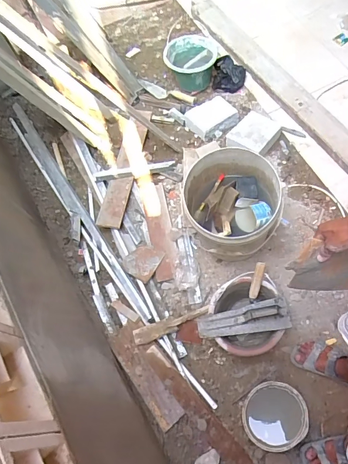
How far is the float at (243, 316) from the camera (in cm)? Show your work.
Edge pixels: (198, 330), (287, 312)
Real size ≈ 29.3 cm
Size in pixels = √((287 - 198)² + (330 - 312)²) = 91 px
Focal length ≈ 360 px
Depth = focal length × real size / size in pixels = 360 × 29.3 / 91 = 115.9 cm
